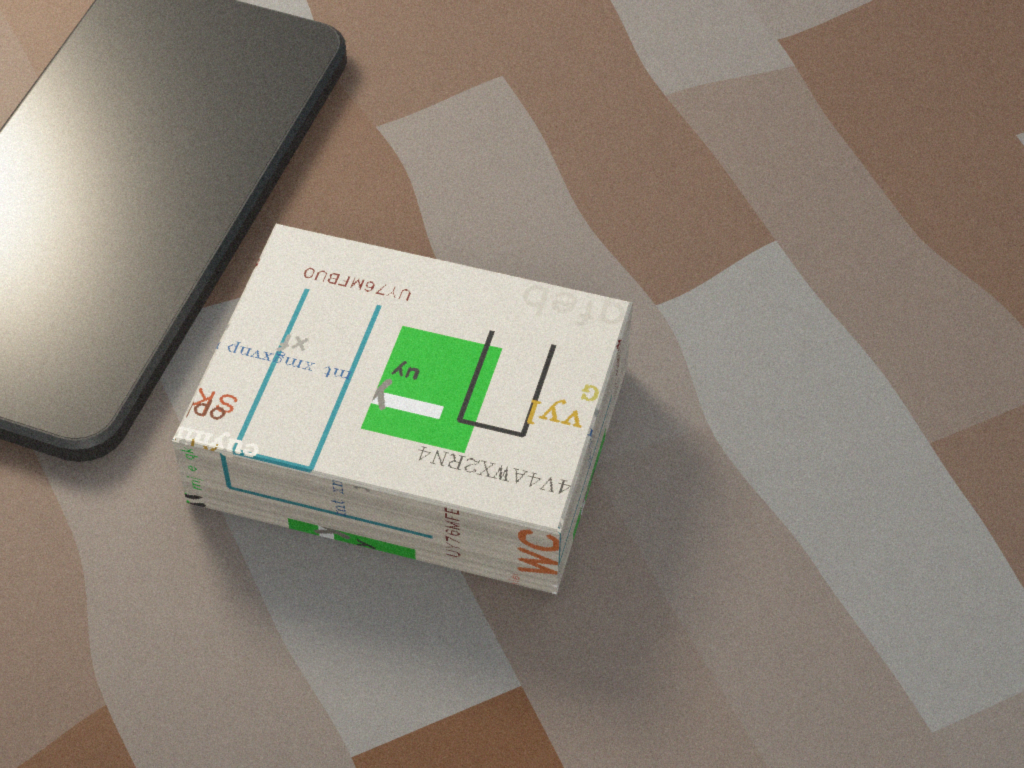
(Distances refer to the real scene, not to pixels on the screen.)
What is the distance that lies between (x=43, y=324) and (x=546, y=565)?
13.9 cm

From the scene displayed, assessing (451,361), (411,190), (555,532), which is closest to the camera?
(555,532)

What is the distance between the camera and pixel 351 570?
16.81 inches

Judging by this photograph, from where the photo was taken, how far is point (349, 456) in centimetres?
41.4

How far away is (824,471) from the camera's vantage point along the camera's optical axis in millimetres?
444

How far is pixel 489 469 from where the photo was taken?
1.351 ft

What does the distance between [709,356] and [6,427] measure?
0.550 ft

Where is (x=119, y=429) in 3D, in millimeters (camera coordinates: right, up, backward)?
(-91, -11, -442)

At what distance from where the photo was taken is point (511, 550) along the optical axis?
0.413 metres

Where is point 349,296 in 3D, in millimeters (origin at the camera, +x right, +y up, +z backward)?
(-38, 20, -441)

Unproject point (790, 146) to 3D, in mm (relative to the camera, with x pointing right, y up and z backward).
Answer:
(74, 63, -506)

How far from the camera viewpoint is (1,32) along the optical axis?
0.531m

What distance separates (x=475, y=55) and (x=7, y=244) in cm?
13.9

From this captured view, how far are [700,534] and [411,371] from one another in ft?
0.247

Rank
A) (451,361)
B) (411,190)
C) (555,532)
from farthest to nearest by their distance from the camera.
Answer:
(411,190) → (451,361) → (555,532)

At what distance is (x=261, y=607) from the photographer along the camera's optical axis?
42.1 cm

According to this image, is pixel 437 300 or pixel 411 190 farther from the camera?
pixel 411 190

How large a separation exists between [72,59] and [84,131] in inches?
1.09

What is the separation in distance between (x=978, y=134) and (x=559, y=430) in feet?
0.543

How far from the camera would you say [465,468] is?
41.2 centimetres

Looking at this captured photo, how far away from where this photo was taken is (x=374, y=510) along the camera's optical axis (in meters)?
0.416

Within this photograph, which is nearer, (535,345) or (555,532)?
(555,532)

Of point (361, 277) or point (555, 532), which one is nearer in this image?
point (555, 532)
